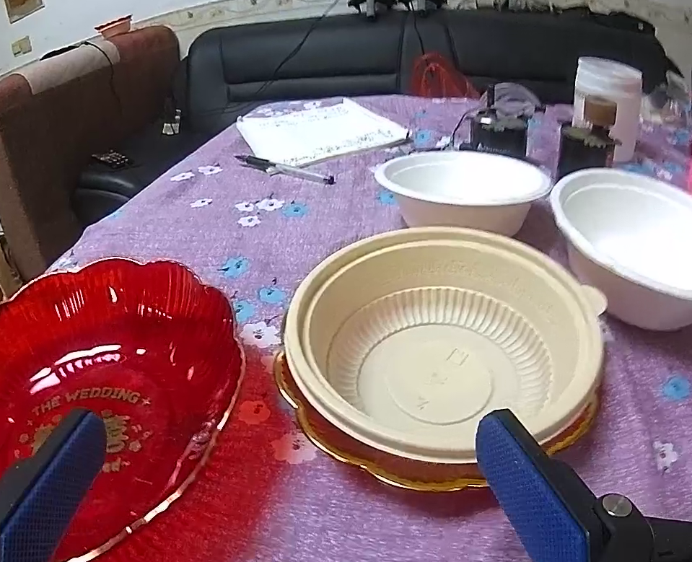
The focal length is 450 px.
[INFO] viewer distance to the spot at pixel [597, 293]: 0.7 feet.
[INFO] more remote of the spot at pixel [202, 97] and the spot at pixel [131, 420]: The spot at pixel [202, 97].
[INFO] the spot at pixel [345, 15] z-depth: 4.5 feet.
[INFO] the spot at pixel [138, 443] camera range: 0.6 feet.
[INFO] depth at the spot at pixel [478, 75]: 4.2 feet.
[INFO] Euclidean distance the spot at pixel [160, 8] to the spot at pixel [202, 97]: 1.9 feet.
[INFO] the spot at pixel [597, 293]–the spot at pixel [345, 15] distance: 4.9 feet.
